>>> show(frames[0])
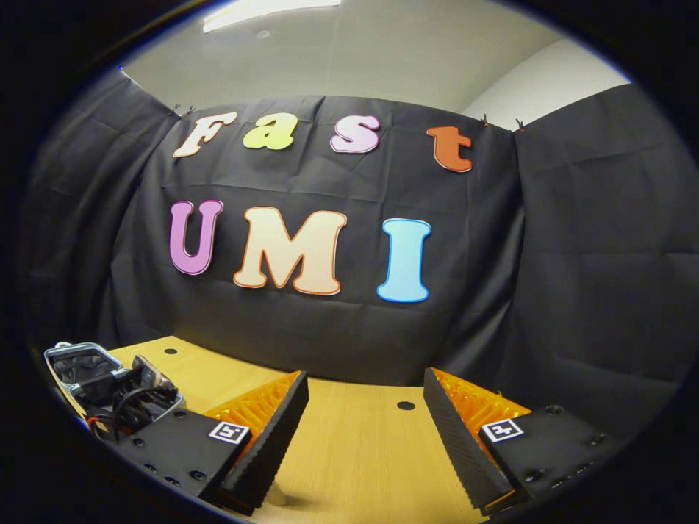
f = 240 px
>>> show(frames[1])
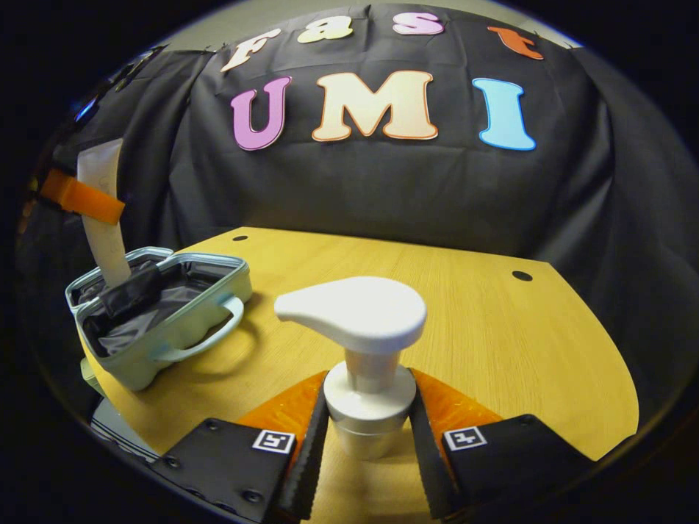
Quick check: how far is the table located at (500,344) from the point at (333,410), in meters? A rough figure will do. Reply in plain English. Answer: It's about 0.30 metres.
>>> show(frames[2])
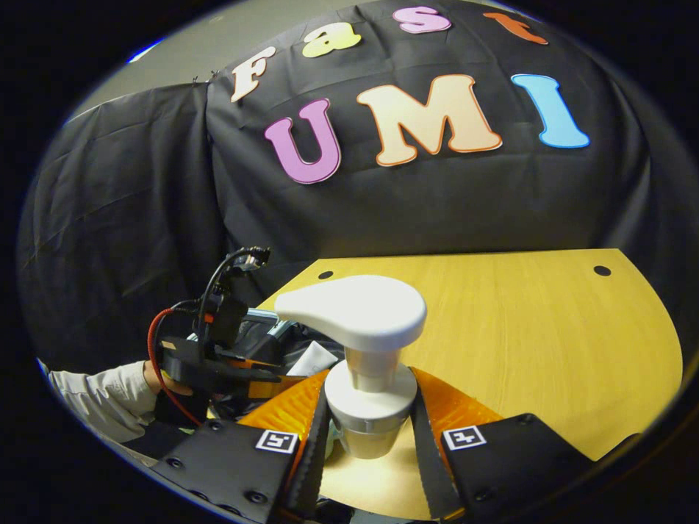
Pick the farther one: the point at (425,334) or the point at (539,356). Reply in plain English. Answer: The point at (425,334) is the farther one.
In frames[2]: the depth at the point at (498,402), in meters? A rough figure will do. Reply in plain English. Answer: Estimated at 0.23 metres.
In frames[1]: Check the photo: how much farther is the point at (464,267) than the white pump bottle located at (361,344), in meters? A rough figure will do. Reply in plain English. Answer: Roughly 0.46 metres.
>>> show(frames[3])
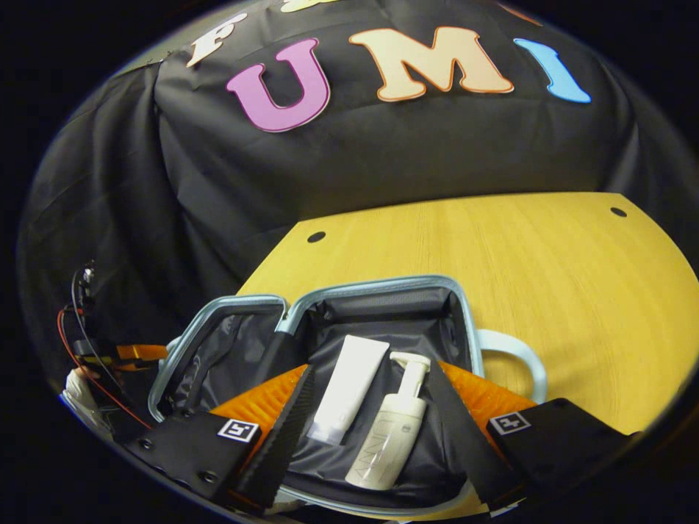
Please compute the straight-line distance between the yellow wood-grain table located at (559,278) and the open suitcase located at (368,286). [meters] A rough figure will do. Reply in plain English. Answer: About 0.34 metres.
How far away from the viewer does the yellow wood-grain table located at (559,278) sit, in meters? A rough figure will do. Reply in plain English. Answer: 0.28 metres, roughly.
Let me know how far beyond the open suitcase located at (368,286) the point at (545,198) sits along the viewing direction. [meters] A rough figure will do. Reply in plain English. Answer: Around 0.17 metres deeper.
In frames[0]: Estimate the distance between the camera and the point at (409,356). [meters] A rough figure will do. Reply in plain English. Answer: Roughly 0.75 metres from the viewpoint.
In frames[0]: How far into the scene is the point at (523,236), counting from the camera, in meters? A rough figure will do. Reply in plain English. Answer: The camera is 0.78 metres from the point at (523,236).
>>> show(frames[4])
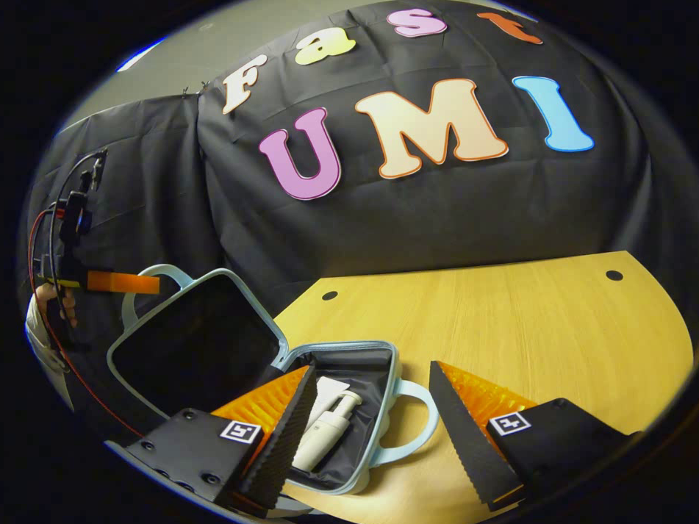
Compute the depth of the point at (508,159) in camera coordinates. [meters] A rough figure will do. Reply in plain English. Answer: Roughly 0.48 metres from the viewpoint.
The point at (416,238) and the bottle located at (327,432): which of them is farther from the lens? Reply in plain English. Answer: The point at (416,238) is farther.
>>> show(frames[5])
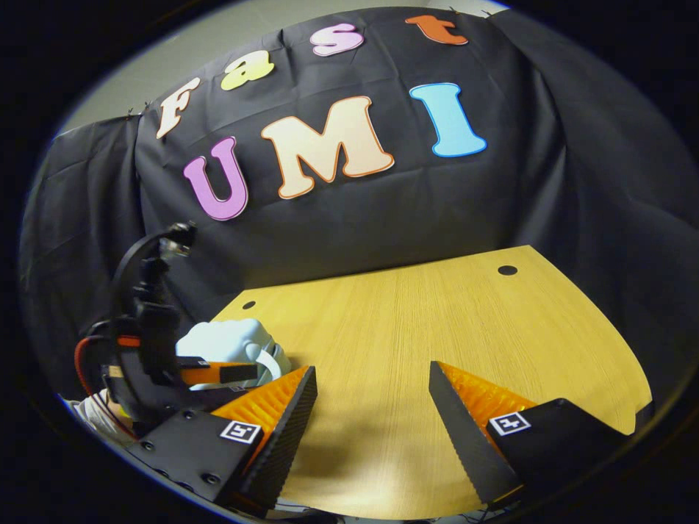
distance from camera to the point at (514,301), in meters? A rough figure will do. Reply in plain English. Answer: Close to 0.45 metres.
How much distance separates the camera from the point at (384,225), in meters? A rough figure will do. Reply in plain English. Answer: Roughly 0.73 metres.
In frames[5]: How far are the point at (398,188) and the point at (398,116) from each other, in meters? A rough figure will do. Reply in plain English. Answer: Somewhere around 0.28 metres.
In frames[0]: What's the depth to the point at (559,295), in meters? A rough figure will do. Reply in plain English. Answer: Roughly 0.54 metres.
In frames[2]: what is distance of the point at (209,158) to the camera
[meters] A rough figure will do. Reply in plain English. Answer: I'd estimate 0.86 metres.
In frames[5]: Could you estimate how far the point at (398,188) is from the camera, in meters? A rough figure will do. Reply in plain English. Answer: Around 0.67 metres.
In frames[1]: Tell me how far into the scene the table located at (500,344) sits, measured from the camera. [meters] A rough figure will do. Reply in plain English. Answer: The depth is 0.27 metres.
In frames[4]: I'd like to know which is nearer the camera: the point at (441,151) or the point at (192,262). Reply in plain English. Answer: It's the point at (441,151).
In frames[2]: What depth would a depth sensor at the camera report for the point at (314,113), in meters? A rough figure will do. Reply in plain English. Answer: About 0.63 metres from the camera.
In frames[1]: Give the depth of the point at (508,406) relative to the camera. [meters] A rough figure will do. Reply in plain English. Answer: 0.17 metres.
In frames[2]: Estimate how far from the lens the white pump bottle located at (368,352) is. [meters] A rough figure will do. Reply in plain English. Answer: Approximately 0.08 metres.
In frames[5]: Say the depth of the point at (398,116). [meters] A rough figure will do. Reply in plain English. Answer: I'd estimate 0.59 metres.
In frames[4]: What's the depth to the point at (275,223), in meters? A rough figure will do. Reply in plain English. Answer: Depth: 0.85 metres.
